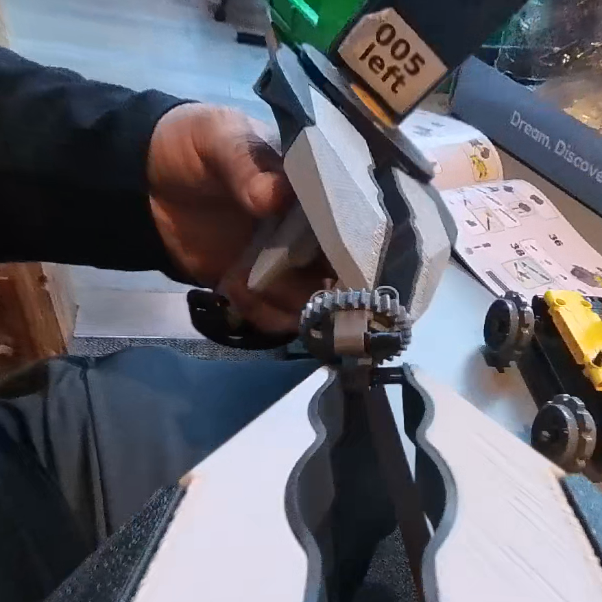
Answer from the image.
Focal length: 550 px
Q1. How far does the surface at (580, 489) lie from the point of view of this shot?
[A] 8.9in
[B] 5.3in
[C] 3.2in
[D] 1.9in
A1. [C] 3.2in

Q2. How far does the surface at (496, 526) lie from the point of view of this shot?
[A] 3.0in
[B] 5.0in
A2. [A] 3.0in

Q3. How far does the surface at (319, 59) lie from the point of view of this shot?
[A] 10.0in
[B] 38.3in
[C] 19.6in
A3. [A] 10.0in

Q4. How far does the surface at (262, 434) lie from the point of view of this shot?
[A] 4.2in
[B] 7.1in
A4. [A] 4.2in

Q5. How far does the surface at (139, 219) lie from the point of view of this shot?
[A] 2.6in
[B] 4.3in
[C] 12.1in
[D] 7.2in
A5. [C] 12.1in

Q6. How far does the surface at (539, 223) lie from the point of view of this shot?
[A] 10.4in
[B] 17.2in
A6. [B] 17.2in

